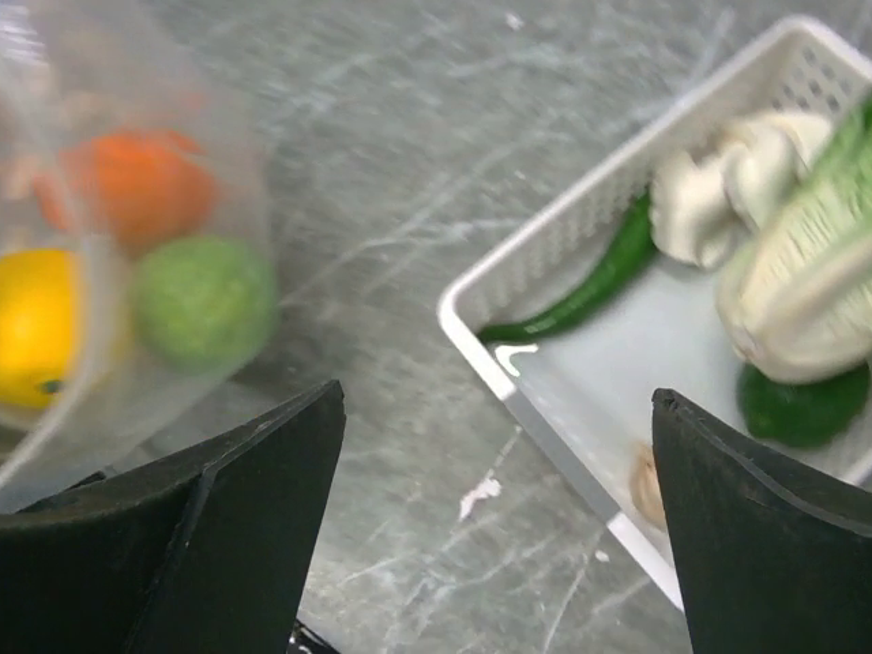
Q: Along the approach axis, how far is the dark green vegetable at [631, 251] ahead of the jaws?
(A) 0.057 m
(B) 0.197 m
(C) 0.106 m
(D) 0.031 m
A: B
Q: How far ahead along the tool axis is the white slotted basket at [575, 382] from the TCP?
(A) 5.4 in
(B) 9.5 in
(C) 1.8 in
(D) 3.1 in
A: A
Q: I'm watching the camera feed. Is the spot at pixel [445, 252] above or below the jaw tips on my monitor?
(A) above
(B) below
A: A
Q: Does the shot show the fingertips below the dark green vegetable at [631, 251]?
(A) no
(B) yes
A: B
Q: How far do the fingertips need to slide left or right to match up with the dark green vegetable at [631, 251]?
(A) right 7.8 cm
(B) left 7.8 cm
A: A
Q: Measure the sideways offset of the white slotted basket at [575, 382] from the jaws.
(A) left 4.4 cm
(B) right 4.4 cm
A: B
